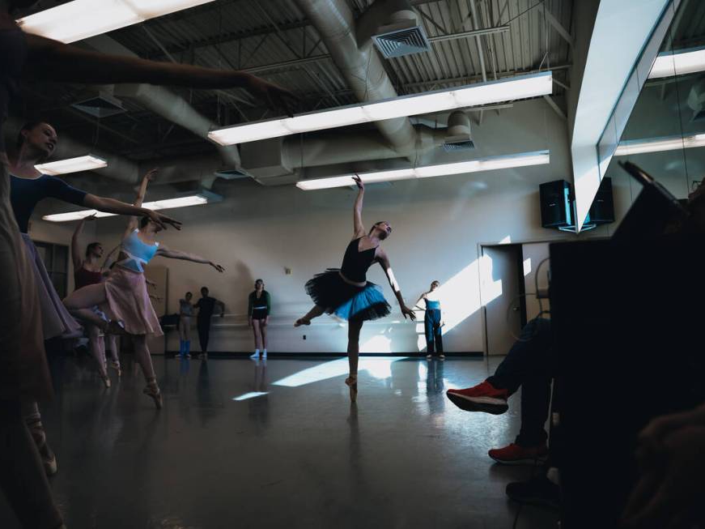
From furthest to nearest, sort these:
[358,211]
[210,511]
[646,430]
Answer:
1. [358,211]
2. [210,511]
3. [646,430]

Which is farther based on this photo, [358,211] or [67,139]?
[67,139]

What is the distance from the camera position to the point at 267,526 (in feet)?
4.80

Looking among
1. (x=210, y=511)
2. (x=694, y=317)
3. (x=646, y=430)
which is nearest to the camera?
(x=646, y=430)

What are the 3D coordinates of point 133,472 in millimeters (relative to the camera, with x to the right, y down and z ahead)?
(-947, 901, 2028)

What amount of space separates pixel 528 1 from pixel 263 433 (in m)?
5.90

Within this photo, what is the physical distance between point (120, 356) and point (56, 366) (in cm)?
339

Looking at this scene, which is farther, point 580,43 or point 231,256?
point 231,256

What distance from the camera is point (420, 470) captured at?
2.03 metres

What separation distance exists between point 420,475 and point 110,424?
7.09ft

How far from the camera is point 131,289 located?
12.1 ft

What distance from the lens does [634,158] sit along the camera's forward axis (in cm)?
442

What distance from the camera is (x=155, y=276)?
1168 centimetres

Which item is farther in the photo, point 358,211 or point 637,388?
point 358,211

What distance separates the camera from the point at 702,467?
1.52 feet

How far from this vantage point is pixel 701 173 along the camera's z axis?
8.95ft

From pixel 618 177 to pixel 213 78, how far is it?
20.4 ft

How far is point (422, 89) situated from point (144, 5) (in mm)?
5769

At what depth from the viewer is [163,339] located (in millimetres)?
11496

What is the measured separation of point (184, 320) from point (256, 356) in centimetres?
220

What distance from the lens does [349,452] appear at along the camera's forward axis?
2.33m

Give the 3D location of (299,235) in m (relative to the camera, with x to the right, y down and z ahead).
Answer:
(-1.21, -0.67, 10.85)

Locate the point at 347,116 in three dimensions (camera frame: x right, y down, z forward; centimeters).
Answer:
(-6, -173, 555)
